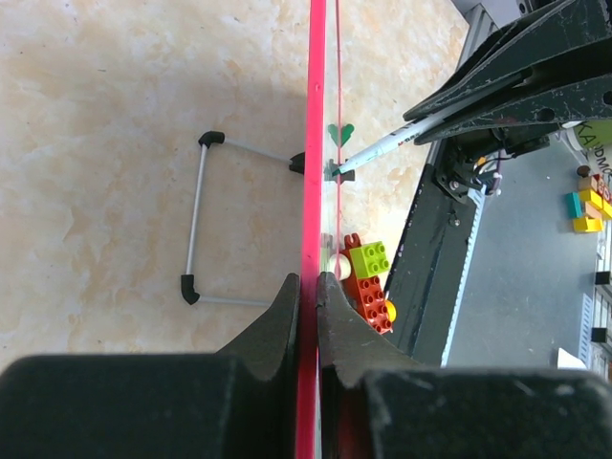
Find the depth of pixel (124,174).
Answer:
Somewhere near 33.7 cm.
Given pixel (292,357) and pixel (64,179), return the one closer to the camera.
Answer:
Should be pixel (292,357).
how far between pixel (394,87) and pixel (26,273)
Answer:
Around 47.6 cm.
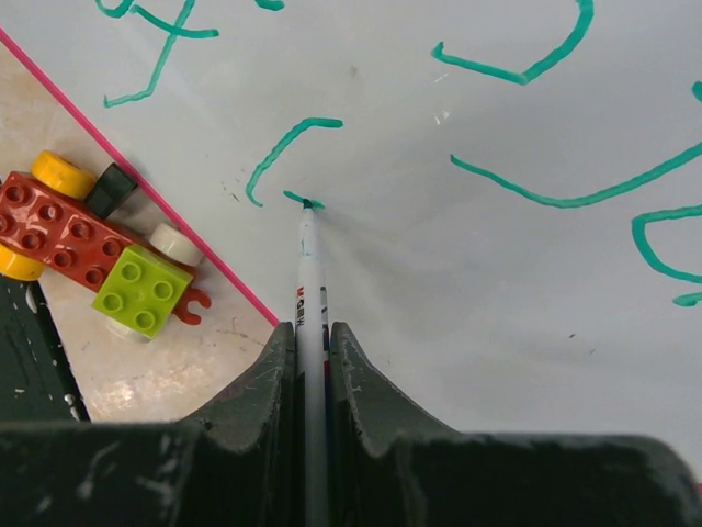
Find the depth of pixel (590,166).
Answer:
Somewhere near 13.0 cm.
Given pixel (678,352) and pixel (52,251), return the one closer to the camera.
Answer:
Should be pixel (678,352).
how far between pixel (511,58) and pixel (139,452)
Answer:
Around 12.5 cm.
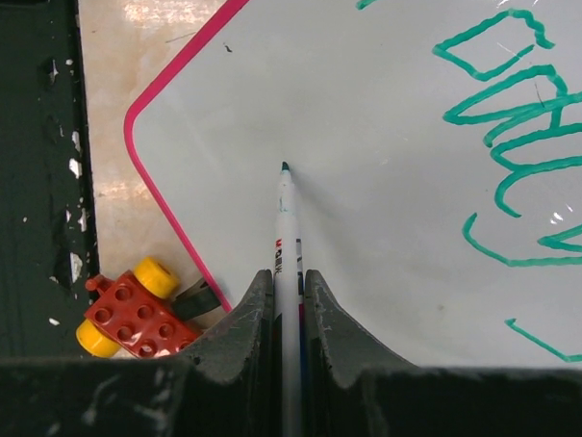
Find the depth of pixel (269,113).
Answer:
Somewhere near 18.3 cm.
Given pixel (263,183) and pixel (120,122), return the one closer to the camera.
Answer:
Should be pixel (263,183).
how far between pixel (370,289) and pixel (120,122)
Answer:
Around 18.5 cm.
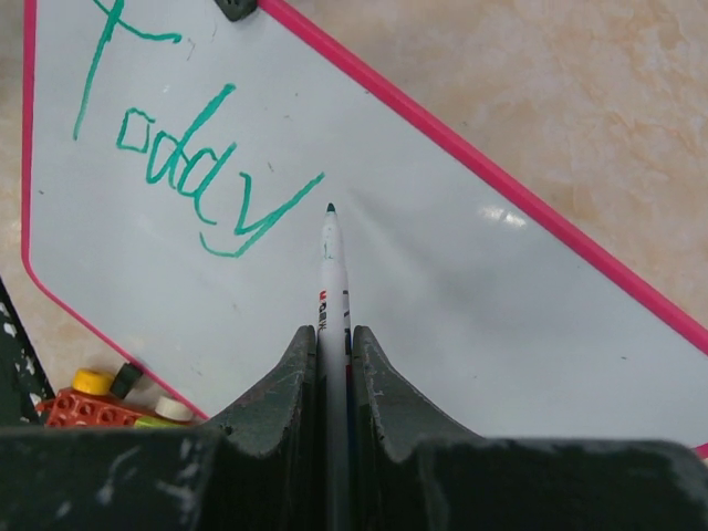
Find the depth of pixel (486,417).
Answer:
Somewhere near 23.6 cm.
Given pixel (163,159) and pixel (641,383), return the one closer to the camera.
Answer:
Should be pixel (641,383).
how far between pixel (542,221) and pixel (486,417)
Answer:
Around 11.1 cm.
